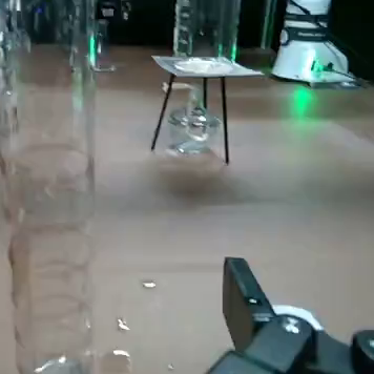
Along the gripper's pointing direction, the stand @ x=205, y=66 lies ahead of the fingertips by 0.418 m.
Right now, the graduated cylinder @ x=48, y=175 is 0.050 m from the gripper tips.
Pointing the fingers straight at the stand @ x=205, y=66 calls for a shift of 0.107 m to the right and 0.085 m up.
